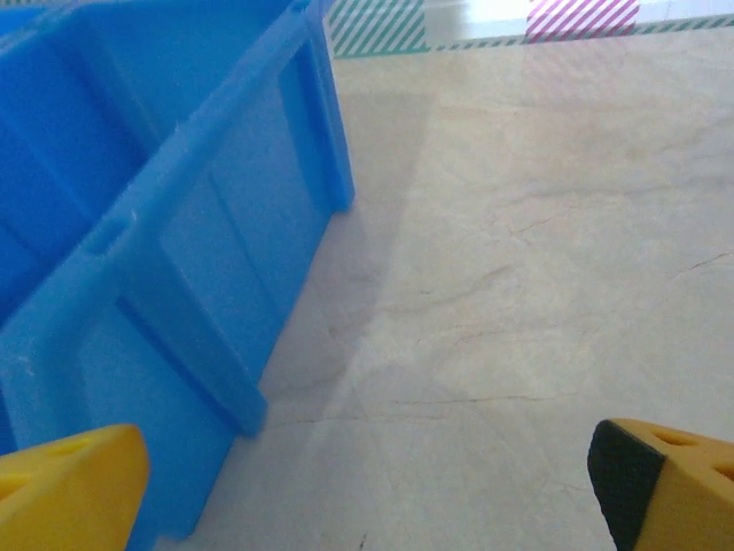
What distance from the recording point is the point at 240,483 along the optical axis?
0.175 m

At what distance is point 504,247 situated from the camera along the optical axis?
232mm

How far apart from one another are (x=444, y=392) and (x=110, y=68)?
0.247 metres

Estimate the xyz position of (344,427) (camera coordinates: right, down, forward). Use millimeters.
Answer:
(-7, 61, 183)

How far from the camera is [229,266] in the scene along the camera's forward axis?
16.2 centimetres

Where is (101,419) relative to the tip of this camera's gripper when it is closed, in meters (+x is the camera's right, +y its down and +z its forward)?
(-0.067, 0.001, 0.020)

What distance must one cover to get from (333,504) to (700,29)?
0.421 metres

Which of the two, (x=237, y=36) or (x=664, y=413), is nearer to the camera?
(x=664, y=413)

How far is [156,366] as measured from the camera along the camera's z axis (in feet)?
0.429

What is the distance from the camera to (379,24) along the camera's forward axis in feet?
1.290

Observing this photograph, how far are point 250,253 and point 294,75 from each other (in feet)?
0.261

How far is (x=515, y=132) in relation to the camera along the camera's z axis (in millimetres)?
294

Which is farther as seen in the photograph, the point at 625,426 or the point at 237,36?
the point at 237,36

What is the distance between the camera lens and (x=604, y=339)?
0.624 feet

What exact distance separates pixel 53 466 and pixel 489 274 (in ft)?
0.624

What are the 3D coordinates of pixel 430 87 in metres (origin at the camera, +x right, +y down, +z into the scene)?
(0.054, -0.147, 0.348)

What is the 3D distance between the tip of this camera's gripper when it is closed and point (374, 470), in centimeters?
8.7

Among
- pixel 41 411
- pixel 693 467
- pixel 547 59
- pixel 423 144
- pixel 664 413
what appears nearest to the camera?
pixel 693 467

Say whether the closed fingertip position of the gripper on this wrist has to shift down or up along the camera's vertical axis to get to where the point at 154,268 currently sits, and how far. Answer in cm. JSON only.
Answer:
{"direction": "up", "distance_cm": 3.7}

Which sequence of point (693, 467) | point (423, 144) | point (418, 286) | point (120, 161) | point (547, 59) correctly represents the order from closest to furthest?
point (693, 467) < point (418, 286) < point (120, 161) < point (423, 144) < point (547, 59)

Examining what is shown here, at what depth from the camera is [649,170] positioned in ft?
0.826

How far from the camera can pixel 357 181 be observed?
0.938 feet

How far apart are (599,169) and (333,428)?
208 millimetres

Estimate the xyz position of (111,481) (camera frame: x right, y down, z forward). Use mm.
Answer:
(-46, 37, 81)

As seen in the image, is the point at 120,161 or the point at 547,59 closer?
the point at 120,161

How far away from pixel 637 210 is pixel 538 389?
4.73 inches

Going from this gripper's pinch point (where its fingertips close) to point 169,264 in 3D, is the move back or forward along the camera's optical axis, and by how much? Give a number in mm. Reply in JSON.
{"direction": "forward", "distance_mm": 31}
